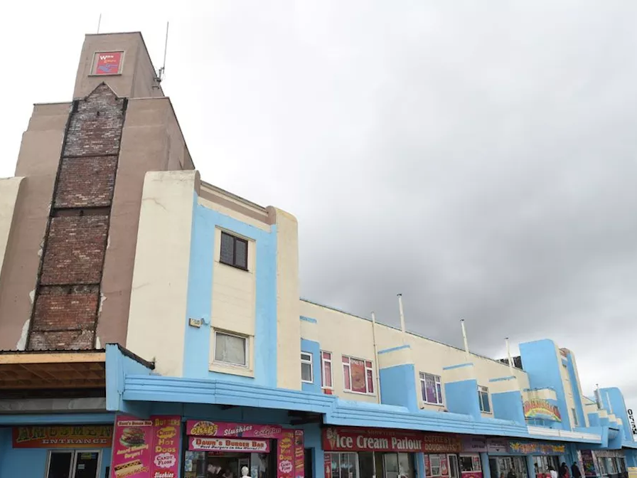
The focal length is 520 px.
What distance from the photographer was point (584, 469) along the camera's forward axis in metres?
36.5

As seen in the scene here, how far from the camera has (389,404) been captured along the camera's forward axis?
2259cm

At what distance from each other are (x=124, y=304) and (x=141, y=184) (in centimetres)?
385

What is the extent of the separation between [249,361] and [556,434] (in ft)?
70.3

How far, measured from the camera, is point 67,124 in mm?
17021

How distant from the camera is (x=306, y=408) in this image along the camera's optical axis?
14.0 meters

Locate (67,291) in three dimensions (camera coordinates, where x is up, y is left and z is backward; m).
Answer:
(-1.48, 7.09, -14.47)

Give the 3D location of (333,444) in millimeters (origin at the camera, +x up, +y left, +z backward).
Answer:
(-6774, -461, -17323)

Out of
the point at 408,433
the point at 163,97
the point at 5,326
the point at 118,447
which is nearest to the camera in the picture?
the point at 118,447

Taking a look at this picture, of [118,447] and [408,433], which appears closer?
[118,447]

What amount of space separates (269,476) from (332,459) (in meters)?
3.48

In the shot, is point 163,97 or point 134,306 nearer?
point 134,306

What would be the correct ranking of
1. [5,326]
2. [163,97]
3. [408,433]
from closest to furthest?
[5,326]
[163,97]
[408,433]

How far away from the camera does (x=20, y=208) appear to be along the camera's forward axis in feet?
51.0

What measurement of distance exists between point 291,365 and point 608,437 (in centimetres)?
3302

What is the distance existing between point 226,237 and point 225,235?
6 centimetres

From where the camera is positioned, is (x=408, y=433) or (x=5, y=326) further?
(x=408, y=433)

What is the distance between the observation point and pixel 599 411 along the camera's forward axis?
4131 centimetres

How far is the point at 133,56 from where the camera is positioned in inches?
737

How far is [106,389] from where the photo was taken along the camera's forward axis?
1165 cm

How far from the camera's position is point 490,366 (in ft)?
110

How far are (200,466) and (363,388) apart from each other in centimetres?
996

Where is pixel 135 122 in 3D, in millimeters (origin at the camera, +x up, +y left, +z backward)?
(3838, 6061, -17023)
